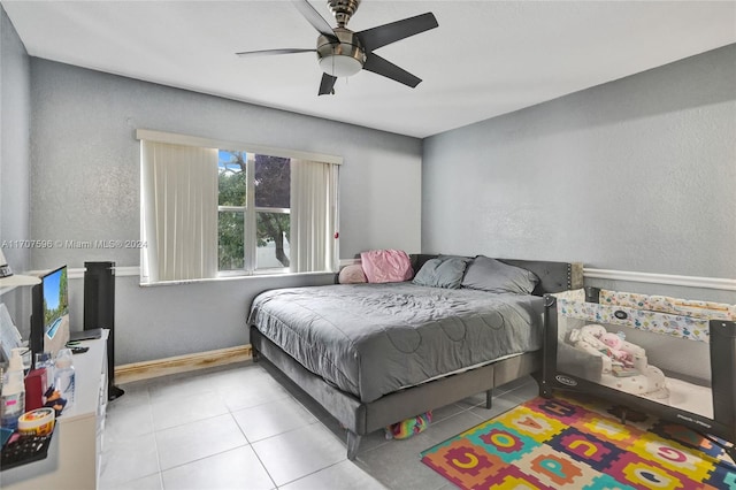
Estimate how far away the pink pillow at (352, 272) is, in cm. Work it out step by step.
Edge pixels: (337, 280), (367, 280)
True size ≈ 34.1 cm
Apparent size = 367 - 337 = 30 px
Focal length ≈ 360 px
Distance = focal length × true size / apparent size = 360 × 34.1 / 30 = 409.2 cm
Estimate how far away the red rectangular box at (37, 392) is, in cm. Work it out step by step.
Edge pixels: (35, 369), (36, 409)
True size ≈ 14.4 cm
Apparent size = √((36 - 35)² + (409 - 369)²) = 40 px
Distance = focal length × true size / apparent size = 360 × 14.4 / 40 = 129.6 cm
